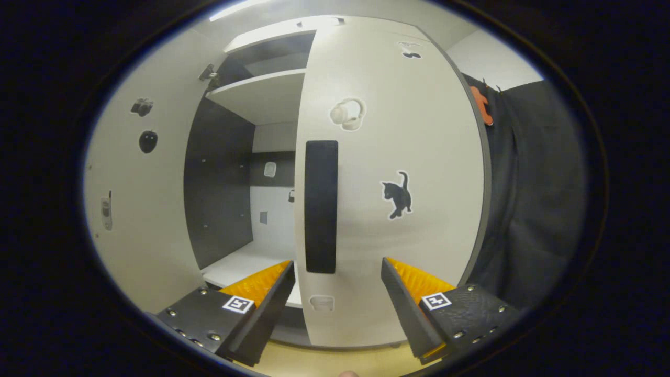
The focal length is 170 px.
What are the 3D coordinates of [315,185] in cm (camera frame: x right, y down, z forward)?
(-1.6, -0.7, 13.7)

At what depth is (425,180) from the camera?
6.49 inches

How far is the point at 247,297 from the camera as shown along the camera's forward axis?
73 millimetres

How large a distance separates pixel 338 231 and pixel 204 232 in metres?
0.304

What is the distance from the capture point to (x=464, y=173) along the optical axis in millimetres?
160

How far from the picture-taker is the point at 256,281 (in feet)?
0.317

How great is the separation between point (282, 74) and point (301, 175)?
233 mm

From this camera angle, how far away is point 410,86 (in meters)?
0.158

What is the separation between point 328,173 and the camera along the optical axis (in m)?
0.137

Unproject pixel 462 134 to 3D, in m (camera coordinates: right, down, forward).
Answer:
(0.165, -0.086, 0.157)

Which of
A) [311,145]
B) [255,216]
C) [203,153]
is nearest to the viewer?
[311,145]

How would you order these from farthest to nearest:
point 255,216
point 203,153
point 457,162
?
point 255,216
point 203,153
point 457,162

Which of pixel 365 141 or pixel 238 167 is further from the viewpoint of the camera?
pixel 238 167

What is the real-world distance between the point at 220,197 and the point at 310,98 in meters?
0.328

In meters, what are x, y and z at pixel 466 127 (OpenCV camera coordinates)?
(0.176, -0.099, 0.156)

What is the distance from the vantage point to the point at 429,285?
8.5cm

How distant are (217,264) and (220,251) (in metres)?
0.041

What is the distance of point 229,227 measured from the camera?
364 millimetres

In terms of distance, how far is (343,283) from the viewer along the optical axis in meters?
0.176

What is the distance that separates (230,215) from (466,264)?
20.20 inches

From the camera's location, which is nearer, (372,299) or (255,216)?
(372,299)
